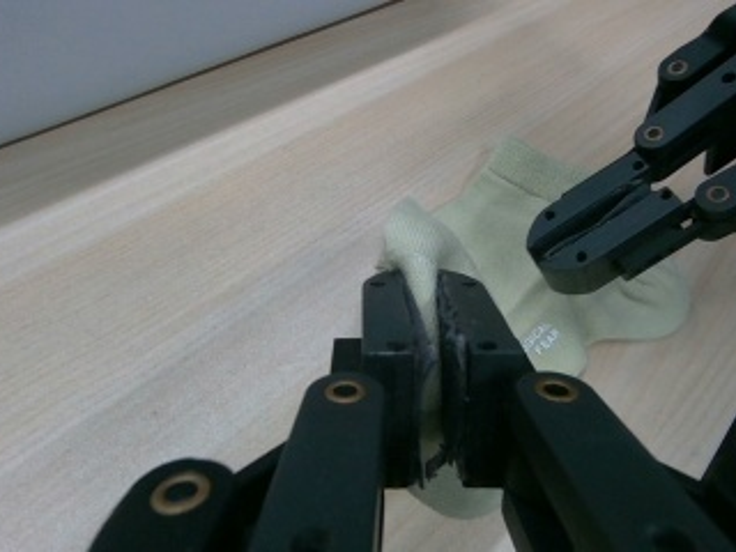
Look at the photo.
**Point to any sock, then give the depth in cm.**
column 491, row 192, 21.2 cm

